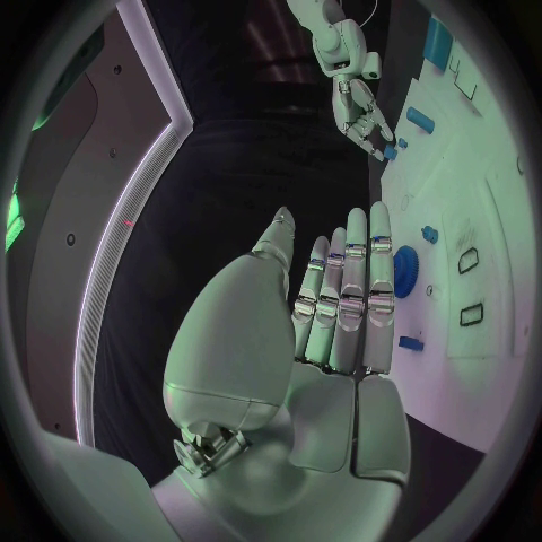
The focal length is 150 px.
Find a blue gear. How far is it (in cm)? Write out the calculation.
Location: (405, 260)
Opposite edges: (406, 246), (406, 295)
Apparent span = 295 - 246 = 49 px
Physical span: about 5.5 cm
Distance = focal length * physical span / apparent span = 150 * 5.5 / 49 = 16.8 cm
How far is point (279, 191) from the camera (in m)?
0.698
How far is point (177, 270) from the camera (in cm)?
68.3
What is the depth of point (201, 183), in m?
0.802
